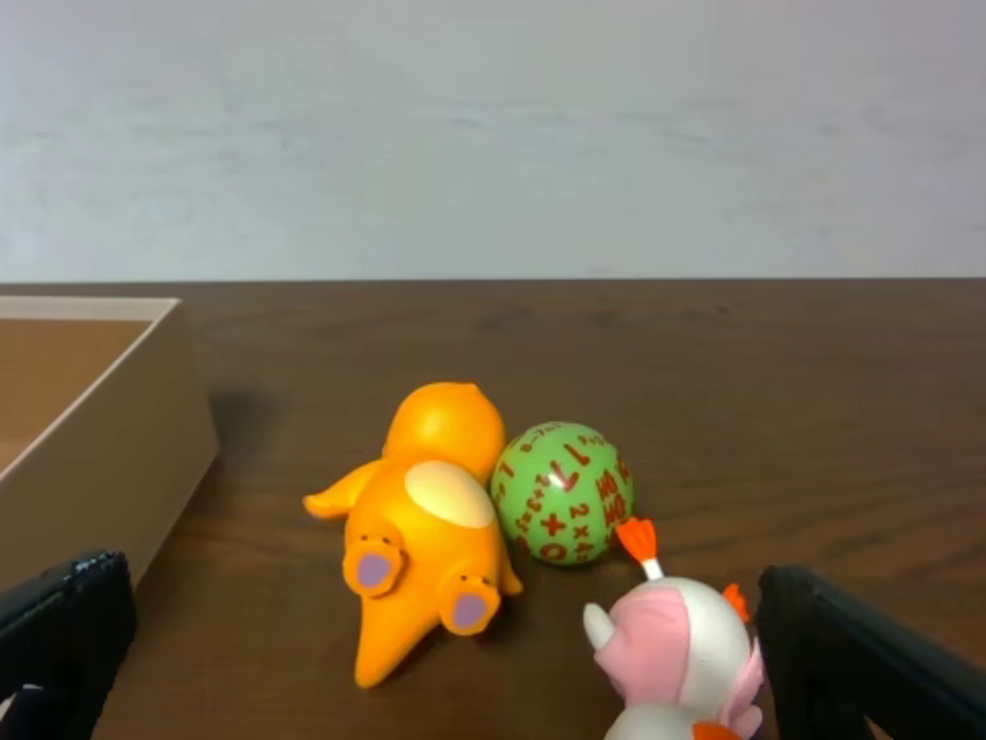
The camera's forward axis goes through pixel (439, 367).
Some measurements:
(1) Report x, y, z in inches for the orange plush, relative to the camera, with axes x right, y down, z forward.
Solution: (-0.2, 2.3, 9.6)
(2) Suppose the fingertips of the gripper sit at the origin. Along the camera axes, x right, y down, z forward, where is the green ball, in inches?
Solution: (2.1, 0.7, 7.4)
